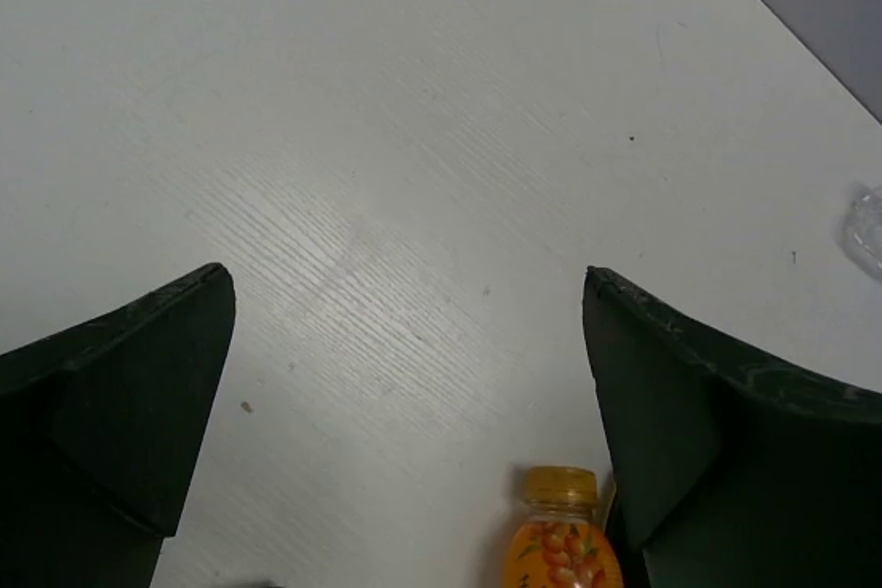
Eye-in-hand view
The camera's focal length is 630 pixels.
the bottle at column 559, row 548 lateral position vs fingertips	7.2 cm to the right
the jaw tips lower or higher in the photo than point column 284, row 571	higher
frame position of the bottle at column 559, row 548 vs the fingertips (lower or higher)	lower
